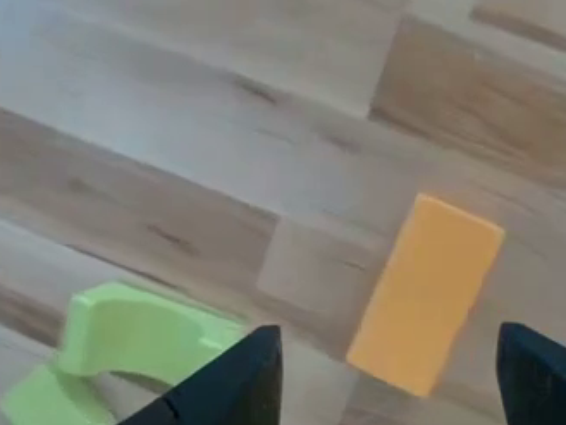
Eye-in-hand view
Along the optical axis, the spot at pixel (x=45, y=38) is offset behind the spot at pixel (x=424, y=265) by 64 mm.
In the real scene, the spot at pixel (x=45, y=38) and the spot at pixel (x=150, y=114) are separated by 53 mm, point to point.
Of the spot at pixel (x=150, y=114) and the spot at pixel (x=522, y=80), the shallower in depth is the spot at pixel (x=522, y=80).
The spot at pixel (x=424, y=265) and the spot at pixel (x=160, y=374) are 108 mm apart.
Relative to the camera, the spot at pixel (x=283, y=110) sits at a depth of 212 mm.
In camera coordinates, the spot at pixel (x=160, y=374) has a depth of 212 mm.
